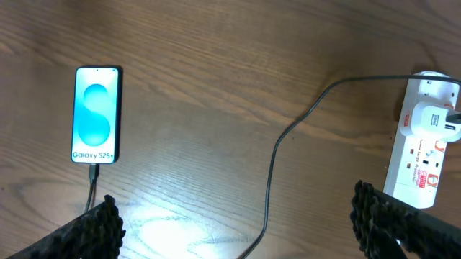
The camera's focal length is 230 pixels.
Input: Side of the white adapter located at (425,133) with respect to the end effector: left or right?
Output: Looks like right.
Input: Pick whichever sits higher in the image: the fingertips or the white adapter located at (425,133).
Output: The white adapter located at (425,133) is higher in the image.
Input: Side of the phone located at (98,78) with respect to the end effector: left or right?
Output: Looks like left.
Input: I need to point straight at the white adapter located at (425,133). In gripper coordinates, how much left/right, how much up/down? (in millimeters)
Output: The gripper should go 267 mm to the right and 66 mm down.
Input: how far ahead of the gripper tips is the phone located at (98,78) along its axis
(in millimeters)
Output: Approx. 304 mm.
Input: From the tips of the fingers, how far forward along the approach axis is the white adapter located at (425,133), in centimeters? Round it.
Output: It's 21 cm.
